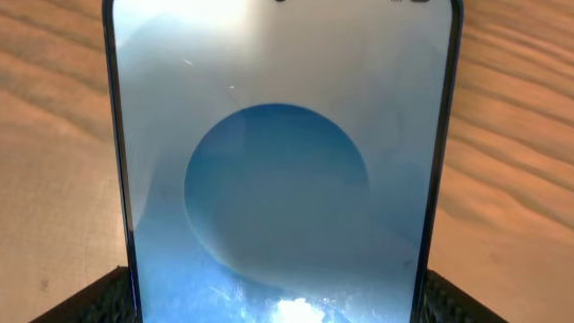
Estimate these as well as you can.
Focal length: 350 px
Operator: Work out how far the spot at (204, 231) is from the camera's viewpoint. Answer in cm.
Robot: 8.2
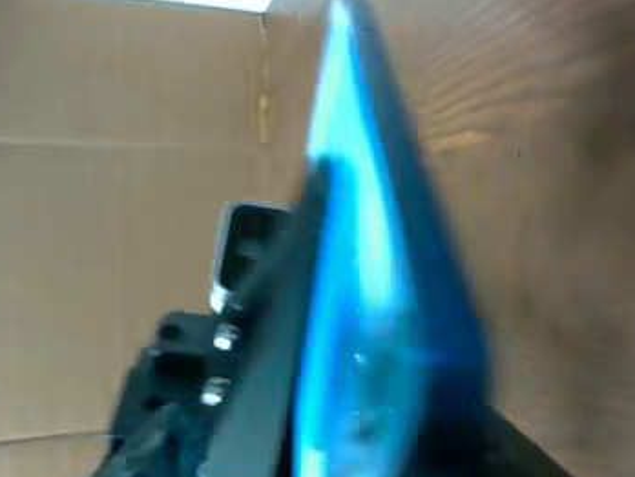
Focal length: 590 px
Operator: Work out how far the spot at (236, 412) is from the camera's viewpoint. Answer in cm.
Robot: 13.6
